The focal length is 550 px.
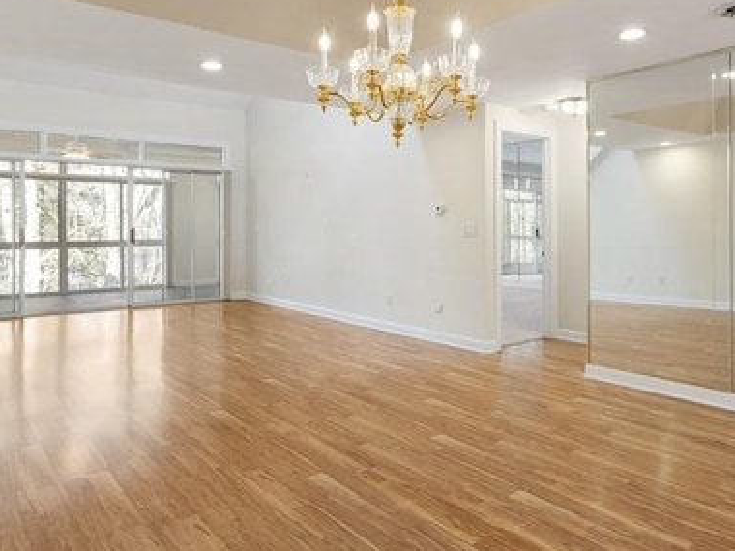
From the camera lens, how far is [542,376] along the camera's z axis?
15.9 feet

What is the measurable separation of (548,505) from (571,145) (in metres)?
4.57

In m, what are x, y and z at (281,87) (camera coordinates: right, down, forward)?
(-0.83, -1.85, 5.29)

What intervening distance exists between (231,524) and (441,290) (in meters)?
3.93

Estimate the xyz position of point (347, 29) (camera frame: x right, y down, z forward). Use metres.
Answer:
(-0.15, -1.95, 4.18)

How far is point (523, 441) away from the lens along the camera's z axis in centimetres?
338

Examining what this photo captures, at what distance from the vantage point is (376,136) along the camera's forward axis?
6893 mm

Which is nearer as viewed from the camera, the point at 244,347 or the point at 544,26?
the point at 544,26

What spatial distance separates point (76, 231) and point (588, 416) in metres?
8.20

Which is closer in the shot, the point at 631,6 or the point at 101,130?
the point at 631,6

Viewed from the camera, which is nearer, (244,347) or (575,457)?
(575,457)

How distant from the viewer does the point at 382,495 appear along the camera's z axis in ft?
9.05

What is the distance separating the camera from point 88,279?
9235 millimetres

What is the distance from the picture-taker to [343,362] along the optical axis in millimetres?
5384

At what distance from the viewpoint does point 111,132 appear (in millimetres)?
8861

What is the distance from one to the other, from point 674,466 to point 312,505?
1.96 meters

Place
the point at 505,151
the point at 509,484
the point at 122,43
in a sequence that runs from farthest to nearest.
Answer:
the point at 505,151 → the point at 122,43 → the point at 509,484

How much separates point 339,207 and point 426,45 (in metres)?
3.91

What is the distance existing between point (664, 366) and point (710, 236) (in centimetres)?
112

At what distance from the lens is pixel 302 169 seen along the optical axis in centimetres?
844

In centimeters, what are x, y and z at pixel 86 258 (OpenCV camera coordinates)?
(-452, -32, 913)

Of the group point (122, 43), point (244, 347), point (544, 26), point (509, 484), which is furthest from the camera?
point (244, 347)

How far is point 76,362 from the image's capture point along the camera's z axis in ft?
18.1
